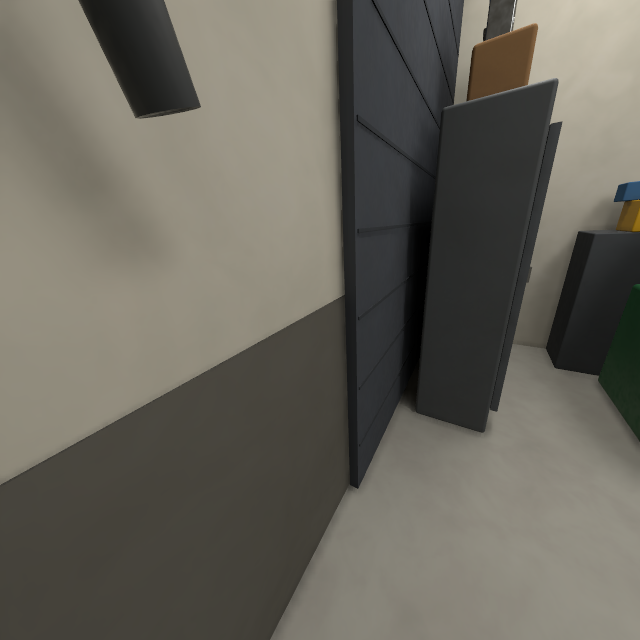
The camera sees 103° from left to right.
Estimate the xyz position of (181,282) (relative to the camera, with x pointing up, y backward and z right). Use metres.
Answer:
(0.069, -0.465, -0.256)

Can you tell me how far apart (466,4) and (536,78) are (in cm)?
90.7

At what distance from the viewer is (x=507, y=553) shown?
3.574 ft

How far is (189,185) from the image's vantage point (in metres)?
0.45

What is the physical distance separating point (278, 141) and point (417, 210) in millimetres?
1377

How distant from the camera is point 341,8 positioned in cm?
73.4

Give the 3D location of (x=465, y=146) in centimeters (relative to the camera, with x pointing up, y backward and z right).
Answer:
(86.9, -126.1, 72.9)

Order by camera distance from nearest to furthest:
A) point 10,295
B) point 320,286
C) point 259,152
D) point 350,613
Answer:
point 10,295
point 259,152
point 320,286
point 350,613

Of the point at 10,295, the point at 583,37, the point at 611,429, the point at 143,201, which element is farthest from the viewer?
the point at 583,37

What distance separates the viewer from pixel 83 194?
337mm

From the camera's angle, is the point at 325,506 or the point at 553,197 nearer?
the point at 325,506

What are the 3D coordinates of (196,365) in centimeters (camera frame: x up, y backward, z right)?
(-9.3, -51.3, -25.2)

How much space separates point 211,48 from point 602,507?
226.0 cm

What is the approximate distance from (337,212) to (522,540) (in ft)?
5.36

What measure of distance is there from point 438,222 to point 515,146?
1.417 ft

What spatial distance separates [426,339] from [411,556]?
44.06 inches

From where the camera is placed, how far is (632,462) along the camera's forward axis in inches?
56.84

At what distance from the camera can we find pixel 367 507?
4.268 feet

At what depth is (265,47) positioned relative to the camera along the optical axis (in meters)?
0.56

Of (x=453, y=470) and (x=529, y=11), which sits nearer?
(x=453, y=470)

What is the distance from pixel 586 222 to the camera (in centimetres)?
225.6

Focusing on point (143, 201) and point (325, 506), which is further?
point (325, 506)

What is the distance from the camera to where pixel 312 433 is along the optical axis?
968mm
